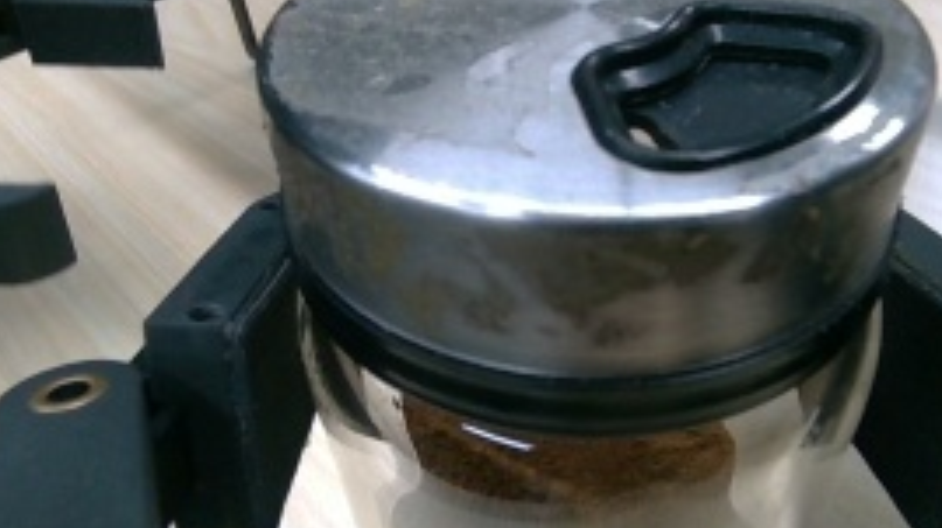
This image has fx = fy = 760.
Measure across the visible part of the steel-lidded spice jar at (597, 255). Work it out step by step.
Real size ≈ 5.2 cm
Edge pixels: (295, 255), (884, 255)
Apparent size = 884 − 295 = 589 px
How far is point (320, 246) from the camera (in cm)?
6.5
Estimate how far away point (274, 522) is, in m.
0.077
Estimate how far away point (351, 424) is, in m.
0.074
